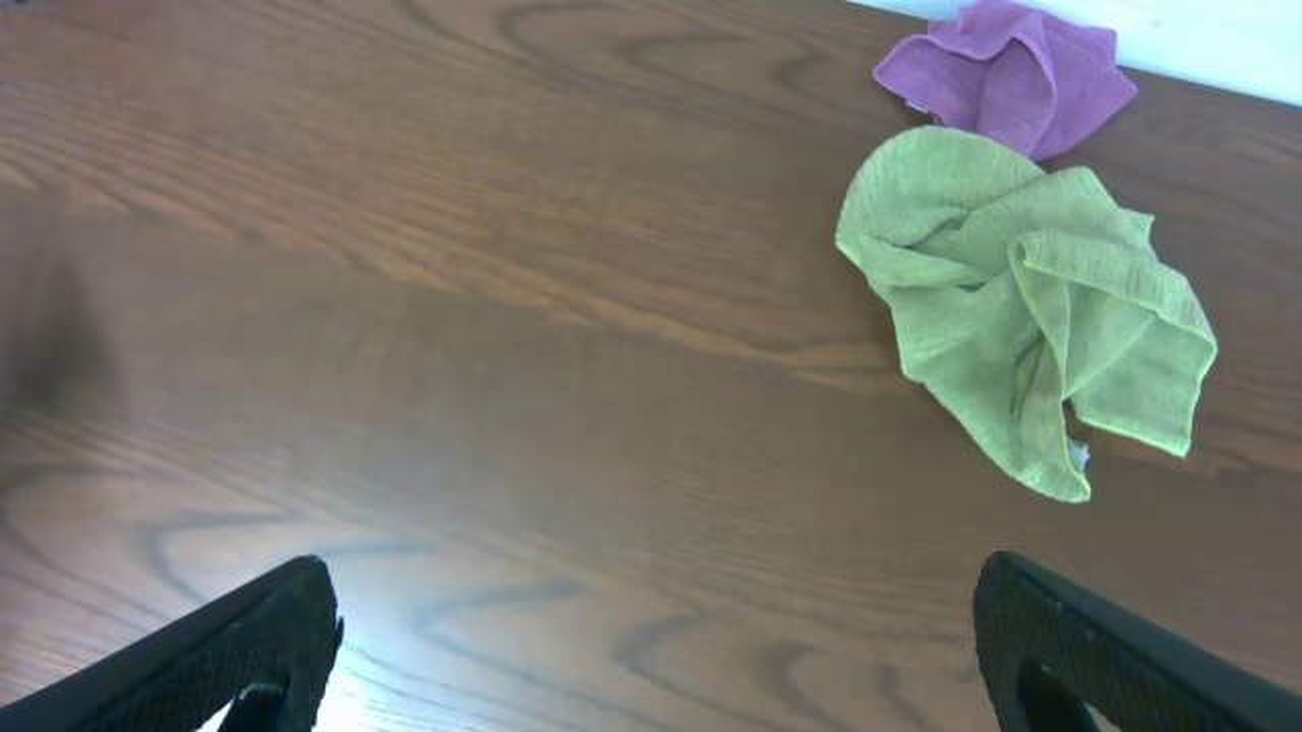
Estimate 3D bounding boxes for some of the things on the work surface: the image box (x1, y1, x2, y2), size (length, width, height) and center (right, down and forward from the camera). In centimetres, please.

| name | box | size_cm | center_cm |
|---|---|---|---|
| green cloth | [836, 126, 1217, 502] | [28.7, 23.1, 7.9] | [28.2, -6.0, 47.5] |

